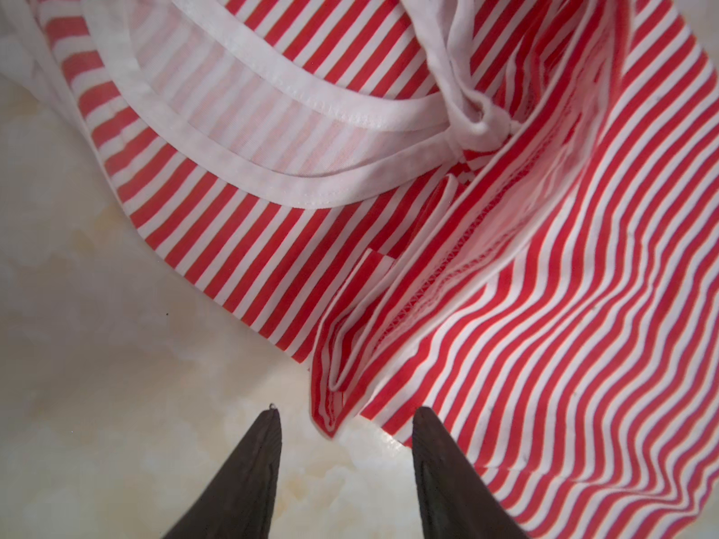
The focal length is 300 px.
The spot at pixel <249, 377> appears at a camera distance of 5.4 in.
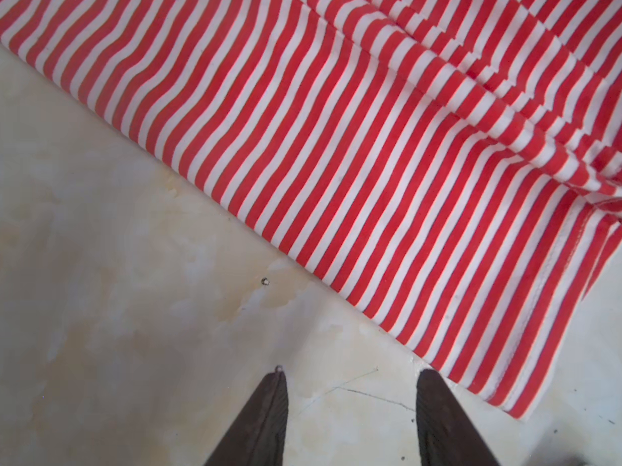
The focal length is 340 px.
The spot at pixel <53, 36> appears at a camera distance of 6.5 in.
